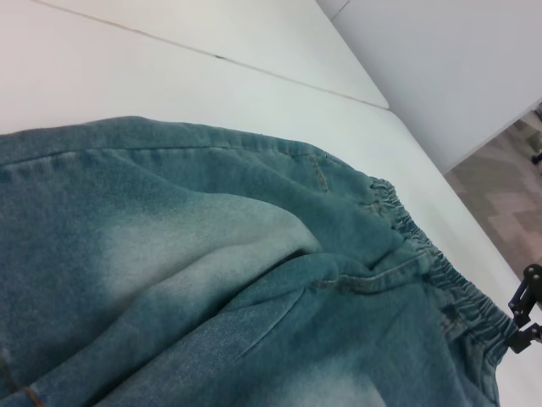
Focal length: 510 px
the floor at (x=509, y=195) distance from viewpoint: 146.4 inches.
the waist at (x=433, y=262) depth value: 21.3 inches.
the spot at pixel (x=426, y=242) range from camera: 22.3 inches.
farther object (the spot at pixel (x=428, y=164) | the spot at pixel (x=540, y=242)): The spot at pixel (x=540, y=242).
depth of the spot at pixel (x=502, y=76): 34.5 inches.
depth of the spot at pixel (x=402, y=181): 28.3 inches.
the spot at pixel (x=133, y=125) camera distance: 14.0 inches.
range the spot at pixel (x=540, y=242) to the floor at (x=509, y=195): 15.8 inches.
